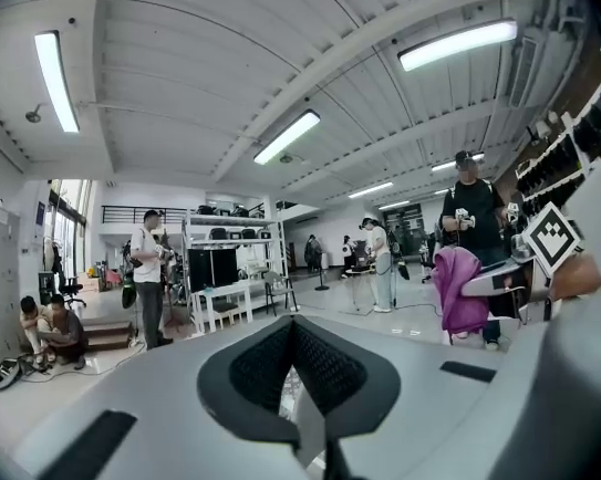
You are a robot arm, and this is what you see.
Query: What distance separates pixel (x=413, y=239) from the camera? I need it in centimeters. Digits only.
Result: 535
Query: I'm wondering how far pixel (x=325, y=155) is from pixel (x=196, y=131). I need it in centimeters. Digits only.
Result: 229
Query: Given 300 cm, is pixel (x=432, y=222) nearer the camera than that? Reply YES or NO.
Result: NO.
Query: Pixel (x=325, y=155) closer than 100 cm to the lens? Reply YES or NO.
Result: NO.
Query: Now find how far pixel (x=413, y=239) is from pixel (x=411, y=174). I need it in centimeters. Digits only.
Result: 244
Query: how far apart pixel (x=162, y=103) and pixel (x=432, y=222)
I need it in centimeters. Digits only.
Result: 750
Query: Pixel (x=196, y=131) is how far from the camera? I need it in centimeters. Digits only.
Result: 181
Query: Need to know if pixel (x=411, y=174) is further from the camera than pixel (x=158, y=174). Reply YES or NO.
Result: YES.
